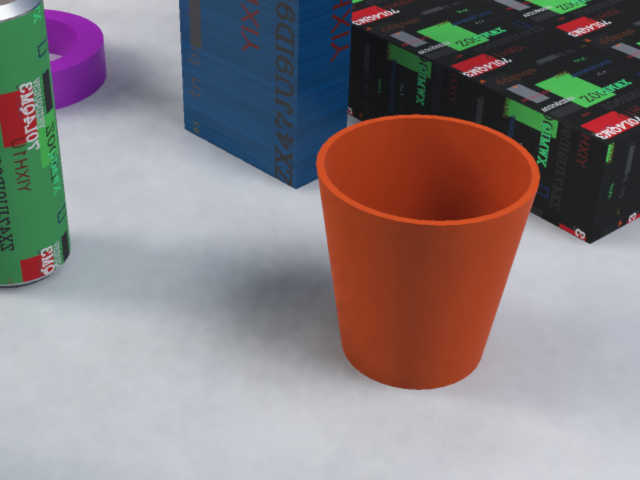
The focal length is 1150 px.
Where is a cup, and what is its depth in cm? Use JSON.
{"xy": [414, 268], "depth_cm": 42.7}
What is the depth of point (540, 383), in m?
0.48
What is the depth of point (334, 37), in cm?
57.4
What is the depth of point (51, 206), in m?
0.51
